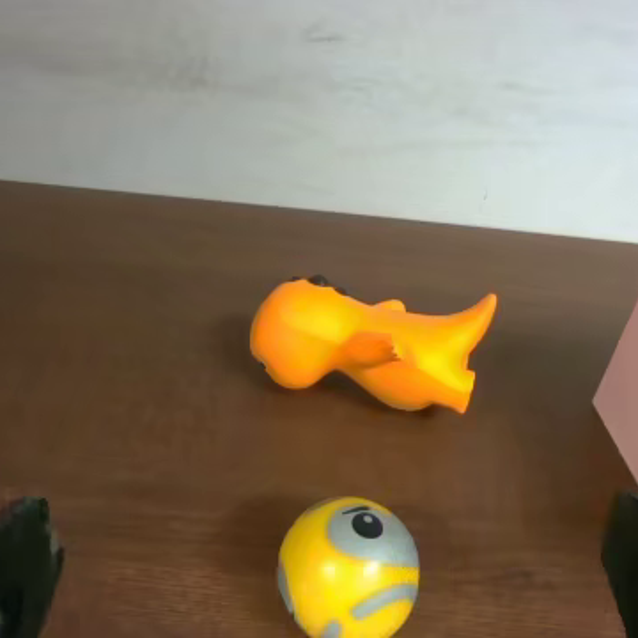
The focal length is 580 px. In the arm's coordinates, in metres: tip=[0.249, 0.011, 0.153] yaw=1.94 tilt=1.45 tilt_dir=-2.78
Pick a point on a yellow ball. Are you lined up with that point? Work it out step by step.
Yellow ball: pixel (348, 552)
Spot straight below the gripper: below the picture
Gap right in the picture ≈ 0.014 m
Gap up in the picture ≈ 0.071 m
Picture right, in the arm's axes = (cos(yaw), sin(yaw)) = (cos(1.94), sin(1.94)) = (-0.361, 0.933)
Picture up, in the arm's axes = (-sin(yaw), cos(yaw)) = (-0.933, -0.361)
Move = gap right · picture right + gap up · picture up = 0.014 · (-0.361, 0.933) + 0.071 · (-0.933, -0.361) = (-0.071, -0.013) m
Goal = tip + move = (0.249, 0.011) + (-0.071, -0.013) = (0.178, -0.002) m
Distance to move = √((-0.071)² + (-0.013)²) = 0.072 m
Lined up (within 0.02 m)? 0.072 ≥ 0.02, so no
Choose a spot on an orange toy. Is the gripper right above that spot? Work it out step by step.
Orange toy: pixel (399, 351)
Spot straight below the gripper: below the picture
Gap right in the picture ≈ 0.045 m
Gap up in the picture ≈ 0.202 m
Picture right, in the arm's axes = (cos(yaw), sin(yaw)) = (cos(1.94), sin(1.94)) = (-0.361, 0.933)
Picture up, in the arm's axes = (-sin(yaw), cos(yaw)) = (-0.933, -0.361)
Move = gap right · picture right + gap up · picture up = 0.045 · (-0.361, 0.933) + 0.202 · (-0.933, -0.361) = (-0.205, -0.031) m
Goal = tip + move = (0.249, 0.011) + (-0.205, -0.031) = (0.044, -0.020) m
Distance to move = √((-0.205)² + (-0.031)²) = 0.207 m
Lined up (within 0.02 m)? 0.207 ≥ 0.02, so no
